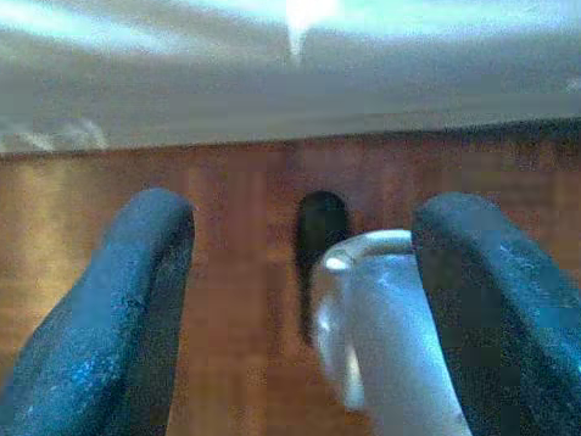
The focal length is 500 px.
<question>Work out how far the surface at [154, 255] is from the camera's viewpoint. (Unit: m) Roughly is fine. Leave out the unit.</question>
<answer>0.07</answer>
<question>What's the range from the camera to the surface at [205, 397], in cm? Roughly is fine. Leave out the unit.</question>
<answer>67</answer>
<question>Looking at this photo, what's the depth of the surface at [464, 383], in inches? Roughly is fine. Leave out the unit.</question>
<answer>3</answer>
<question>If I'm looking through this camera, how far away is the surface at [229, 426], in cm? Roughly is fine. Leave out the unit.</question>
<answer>68</answer>
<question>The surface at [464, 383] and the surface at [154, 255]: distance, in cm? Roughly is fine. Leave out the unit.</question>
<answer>6</answer>
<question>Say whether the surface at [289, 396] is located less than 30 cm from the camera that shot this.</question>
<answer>no</answer>
